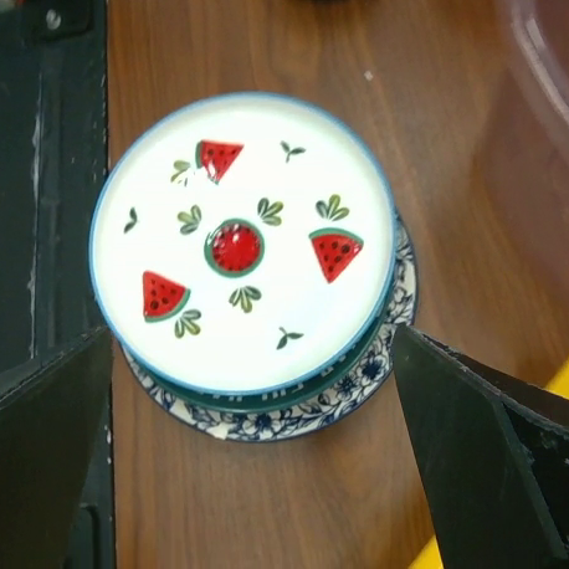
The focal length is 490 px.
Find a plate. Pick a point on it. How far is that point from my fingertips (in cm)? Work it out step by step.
Where the fingertips would meet: pixel (249, 337), depth: about 14.9 cm
Plate: pixel (242, 245), depth: about 33.3 cm
Forward = object depth - fingertip depth = 33.3 - 14.9 = 18.4 cm
Right of the fingertips: about -0.7 cm
Down from the fingertips: about -4.0 cm
Total distance = sqrt(forward^2 + right^2 + down^2) = sqrt(18.4^2 + (-0.7)^2 + (-4.0)^2) = 18.8 cm
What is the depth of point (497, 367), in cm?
32.4
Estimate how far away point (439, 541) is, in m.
0.113
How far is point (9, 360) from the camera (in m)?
0.378
